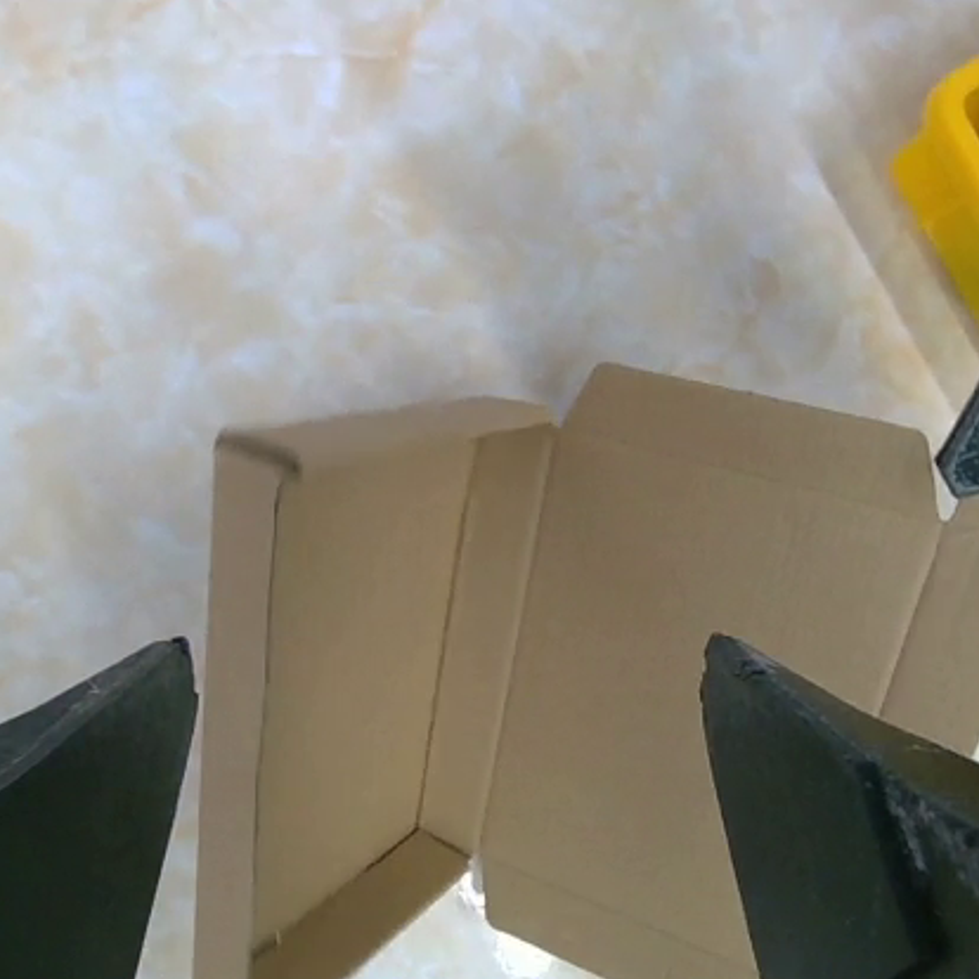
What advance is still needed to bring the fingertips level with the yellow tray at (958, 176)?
11.7 inches

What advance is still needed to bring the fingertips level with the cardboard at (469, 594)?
5.4 inches

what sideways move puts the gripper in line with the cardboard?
0.4 inches right

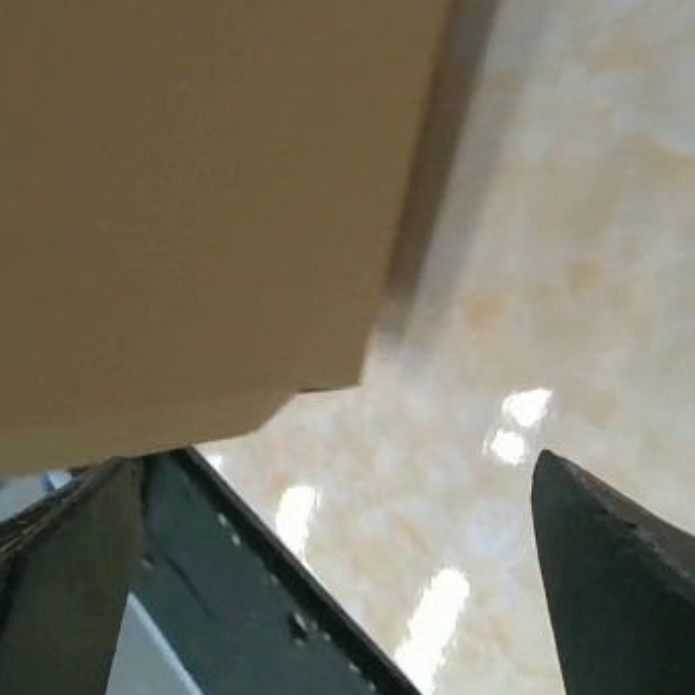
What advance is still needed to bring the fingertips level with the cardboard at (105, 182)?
4.3 inches

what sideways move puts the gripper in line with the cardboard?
2.7 inches left

